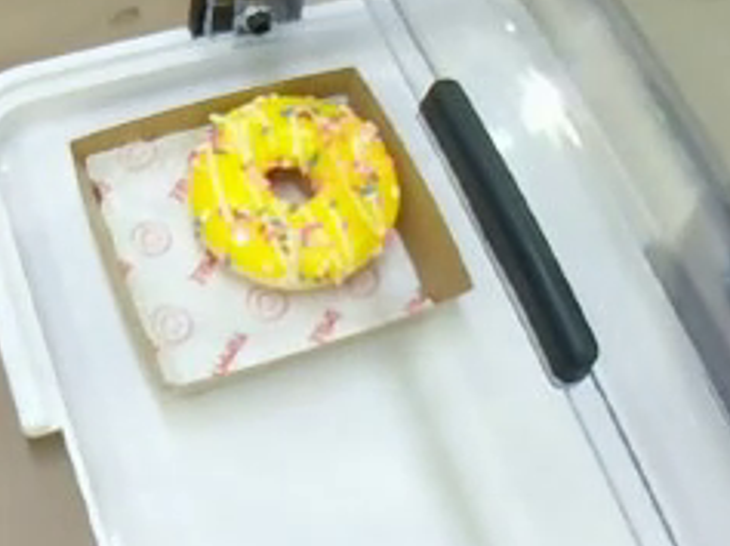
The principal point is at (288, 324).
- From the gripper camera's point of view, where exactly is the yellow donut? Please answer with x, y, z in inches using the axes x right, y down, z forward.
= (-0.1, -1.4, 18.9)
